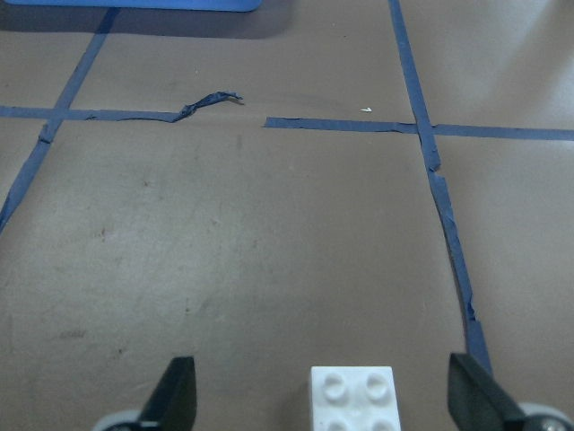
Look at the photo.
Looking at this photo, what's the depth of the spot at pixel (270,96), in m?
0.289
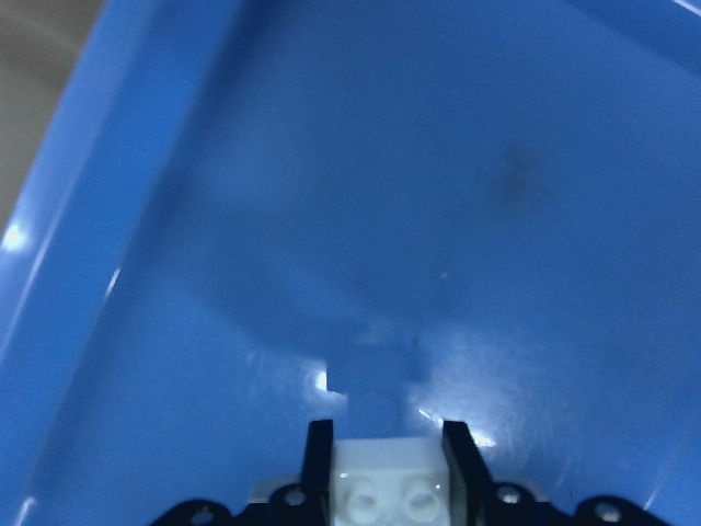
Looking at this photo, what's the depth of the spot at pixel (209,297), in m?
0.181
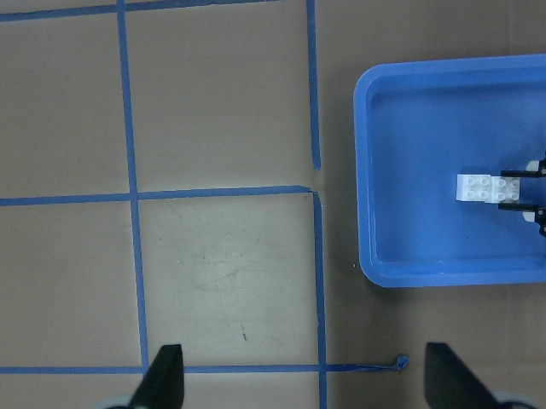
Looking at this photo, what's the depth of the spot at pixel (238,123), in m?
0.506
